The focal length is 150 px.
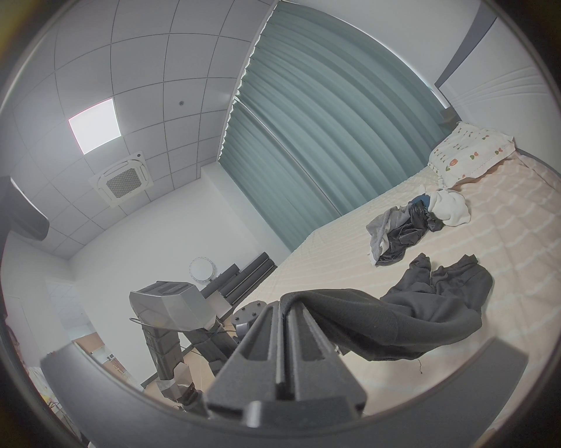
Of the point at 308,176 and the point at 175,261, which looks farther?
the point at 175,261

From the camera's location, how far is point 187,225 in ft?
9.73

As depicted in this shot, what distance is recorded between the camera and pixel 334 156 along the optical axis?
5.489 ft

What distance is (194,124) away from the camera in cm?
200.8

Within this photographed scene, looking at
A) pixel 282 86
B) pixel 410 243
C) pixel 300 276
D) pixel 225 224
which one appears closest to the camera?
pixel 410 243

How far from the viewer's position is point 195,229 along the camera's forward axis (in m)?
3.01

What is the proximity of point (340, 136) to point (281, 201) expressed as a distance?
1485 millimetres

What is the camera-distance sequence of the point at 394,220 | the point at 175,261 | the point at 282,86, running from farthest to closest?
the point at 175,261 → the point at 282,86 → the point at 394,220

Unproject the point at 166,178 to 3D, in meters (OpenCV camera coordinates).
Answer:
(-2.292, -0.931, 2.550)

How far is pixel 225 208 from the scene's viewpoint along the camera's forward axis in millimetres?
3289

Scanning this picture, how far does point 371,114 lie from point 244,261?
10.680 ft

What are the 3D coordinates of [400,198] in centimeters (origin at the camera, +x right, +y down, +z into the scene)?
(80.7, -17.0, 84.6)

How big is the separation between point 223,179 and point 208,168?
0.47 m

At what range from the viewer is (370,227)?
2.069 ft

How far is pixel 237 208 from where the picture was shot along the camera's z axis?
318.4 centimetres

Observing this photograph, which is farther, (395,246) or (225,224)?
(225,224)

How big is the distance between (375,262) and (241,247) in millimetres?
3030

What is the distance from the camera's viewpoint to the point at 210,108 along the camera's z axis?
1.95m

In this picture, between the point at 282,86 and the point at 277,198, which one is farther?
the point at 277,198

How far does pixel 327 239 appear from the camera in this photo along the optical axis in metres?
1.33

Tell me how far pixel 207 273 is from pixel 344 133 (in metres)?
3.26

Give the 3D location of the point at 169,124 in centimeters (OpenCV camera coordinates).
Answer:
(-162.2, -146.5, 165.9)

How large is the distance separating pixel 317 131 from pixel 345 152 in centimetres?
42.3
